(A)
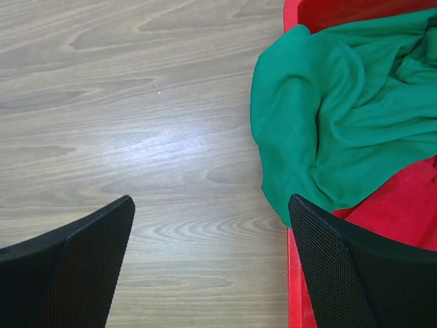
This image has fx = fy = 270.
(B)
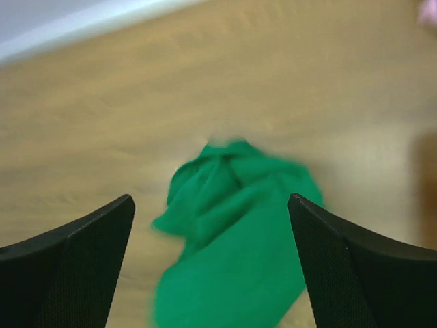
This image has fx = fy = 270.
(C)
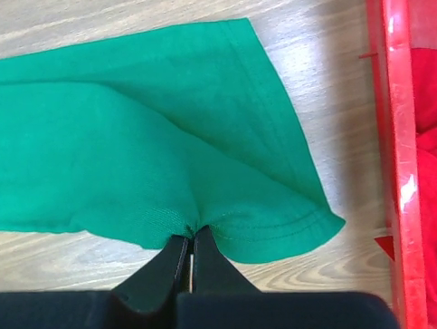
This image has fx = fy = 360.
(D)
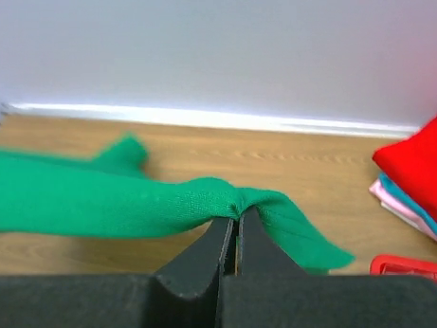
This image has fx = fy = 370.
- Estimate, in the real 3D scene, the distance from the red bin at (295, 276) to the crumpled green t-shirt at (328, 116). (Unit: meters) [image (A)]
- around 0.159 m
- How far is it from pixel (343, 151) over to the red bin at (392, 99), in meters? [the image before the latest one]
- around 0.088 m
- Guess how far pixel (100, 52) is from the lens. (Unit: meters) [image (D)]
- around 0.746 m
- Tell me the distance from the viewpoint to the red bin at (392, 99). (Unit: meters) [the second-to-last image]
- around 0.206 m
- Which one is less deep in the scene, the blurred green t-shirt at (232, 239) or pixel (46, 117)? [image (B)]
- the blurred green t-shirt at (232, 239)
